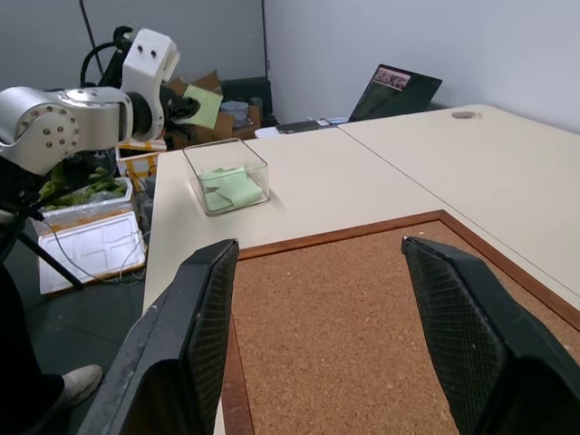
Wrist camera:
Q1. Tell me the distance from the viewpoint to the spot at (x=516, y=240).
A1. around 405 millimeters

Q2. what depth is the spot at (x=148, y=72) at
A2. around 380 millimeters

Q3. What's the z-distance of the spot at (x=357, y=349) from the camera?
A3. around 271 millimeters

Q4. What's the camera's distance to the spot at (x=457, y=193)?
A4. around 506 millimeters

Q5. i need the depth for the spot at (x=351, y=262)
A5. around 362 millimeters

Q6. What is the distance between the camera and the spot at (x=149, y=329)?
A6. around 63 millimeters

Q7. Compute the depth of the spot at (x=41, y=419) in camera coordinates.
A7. around 935 millimeters

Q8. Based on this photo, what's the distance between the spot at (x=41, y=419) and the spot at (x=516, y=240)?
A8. around 1170 millimeters

